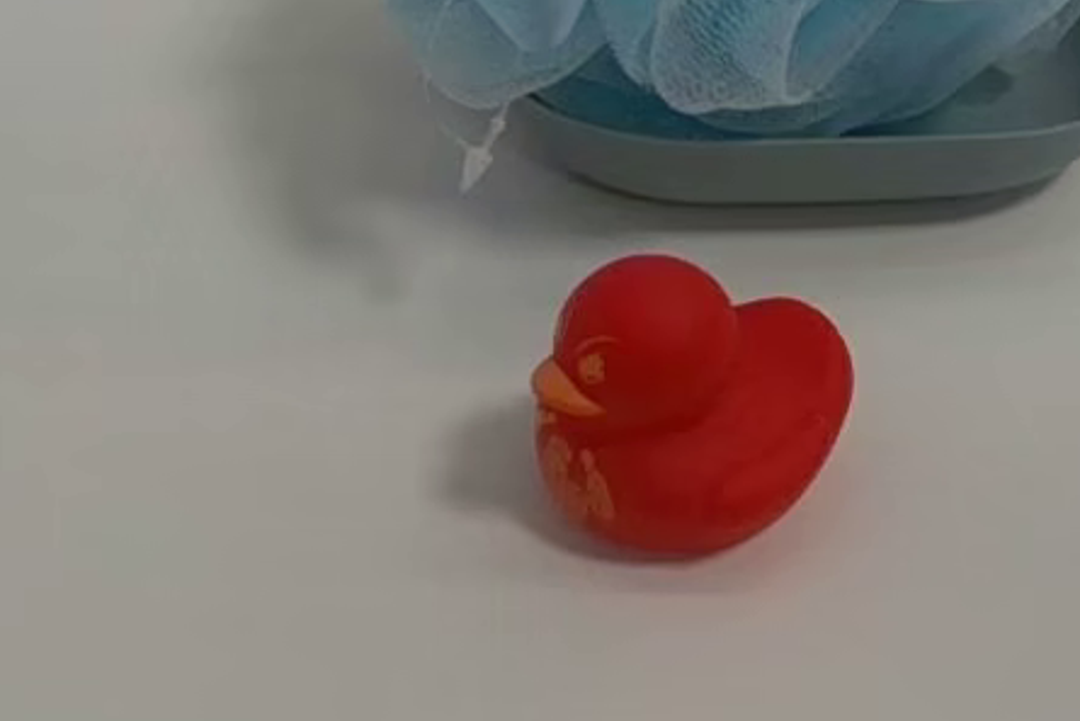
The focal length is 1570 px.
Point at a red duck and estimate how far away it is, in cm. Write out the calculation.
Pixel: (697, 387)
Endpoints: (542, 365), (822, 463)
Span in the image = sqrt((822 - 542)^2 + (463 - 365)^2) = 297 px
Physical span: about 4.4 cm
Depth = focal length * physical span / span in the image = 1570 * 4.4 / 297 = 23.3 cm
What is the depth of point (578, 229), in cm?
30.7
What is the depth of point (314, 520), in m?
0.253
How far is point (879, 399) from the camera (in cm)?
26.7
